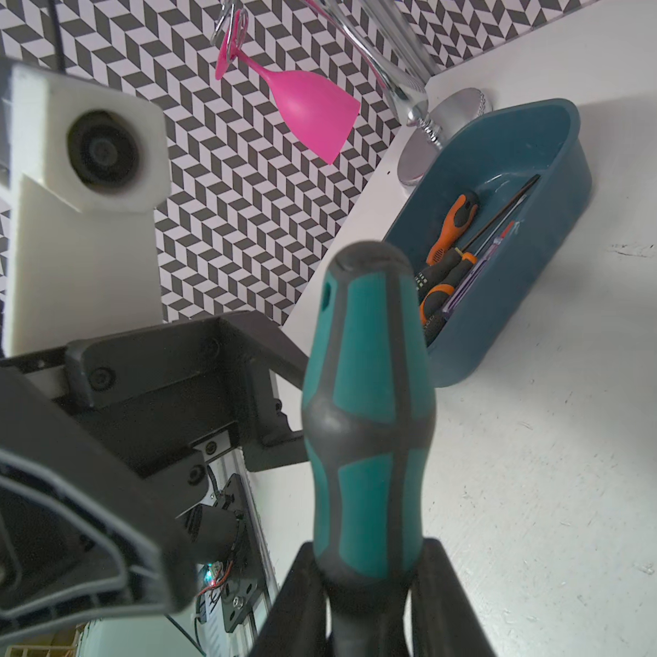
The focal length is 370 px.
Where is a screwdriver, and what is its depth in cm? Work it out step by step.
Pixel: (366, 381)
Edges: (305, 449), (428, 449)
Apparent size = 428 − 305 = 123 px
True size ≈ 2.3 cm
Distance from the camera = focal length × true size ÷ apparent size = 370 × 2.3 ÷ 123 = 6.9 cm
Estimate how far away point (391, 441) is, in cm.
6.5
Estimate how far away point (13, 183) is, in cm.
10.4
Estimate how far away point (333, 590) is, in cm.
7.4
